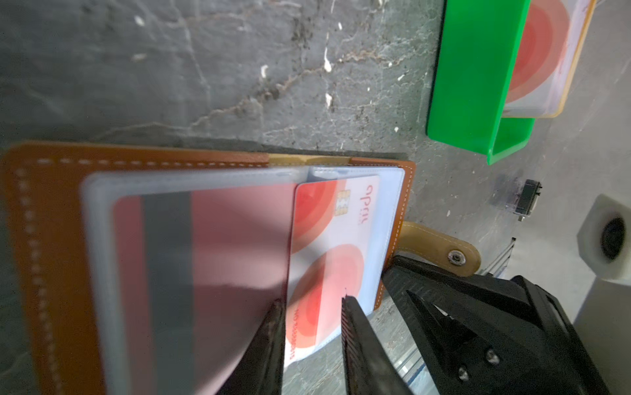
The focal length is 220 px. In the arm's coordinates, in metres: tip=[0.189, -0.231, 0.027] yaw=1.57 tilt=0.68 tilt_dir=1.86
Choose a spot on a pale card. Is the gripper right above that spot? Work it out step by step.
Pale card: pixel (328, 273)
Going straight down, the gripper lands at: (300, 300)
Gap right in the picture ≈ 0.016 m
Gap up in the picture ≈ 0.006 m
Picture right, in the arm's axes = (cos(yaw), sin(yaw)) = (cos(1.57), sin(1.57)) = (0.001, 1.000)
Picture up, in the arm's axes = (-sin(yaw), cos(yaw)) = (-1.000, 0.001)
Move = gap right × picture right + gap up × picture up = 0.016 × (0.001, 1.000) + 0.006 × (-1.000, 0.001) = (-0.006, 0.016) m
Goal = tip + move = (0.189, -0.231) + (-0.006, 0.016) = (0.183, -0.215) m
Distance to move = √((-0.006)² + 0.016²) = 0.017 m
Lined up (within 0.02 m)? 0.017 < 0.02, so yes
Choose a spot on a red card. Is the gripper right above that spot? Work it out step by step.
Red card: pixel (204, 256)
Going straight down, the gripper lands at: (300, 300)
Gap right in the picture ≈ -0.036 m
Gap up in the picture ≈ 0.037 m
Picture right, in the arm's axes = (cos(yaw), sin(yaw)) = (cos(1.57), sin(1.57)) = (0.001, 1.000)
Picture up, in the arm's axes = (-sin(yaw), cos(yaw)) = (-1.000, 0.001)
Move = gap right × picture right + gap up × picture up = -0.036 × (0.001, 1.000) + 0.037 × (-1.000, 0.001) = (-0.037, -0.036) m
Goal = tip + move = (0.189, -0.231) + (-0.037, -0.036) = (0.152, -0.267) m
Distance to move = √((-0.037)² + (-0.036)²) = 0.052 m
Lined up (within 0.02 m)? 0.052 ≥ 0.02, so no
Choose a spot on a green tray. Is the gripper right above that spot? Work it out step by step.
Green tray: pixel (471, 86)
Going straight down, the gripper lands at: (300, 300)
Gap right in the picture ≈ 0.099 m
Gap up in the picture ≈ 0.091 m
Picture right, in the arm's axes = (cos(yaw), sin(yaw)) = (cos(1.57), sin(1.57)) = (0.001, 1.000)
Picture up, in the arm's axes = (-sin(yaw), cos(yaw)) = (-1.000, 0.001)
Move = gap right × picture right + gap up × picture up = 0.099 × (0.001, 1.000) + 0.091 × (-1.000, 0.001) = (-0.091, 0.099) m
Goal = tip + move = (0.189, -0.231) + (-0.091, 0.099) = (0.098, -0.132) m
Distance to move = √((-0.091)² + 0.099²) = 0.134 m
Lined up (within 0.02 m)? 0.134 ≥ 0.02, so no
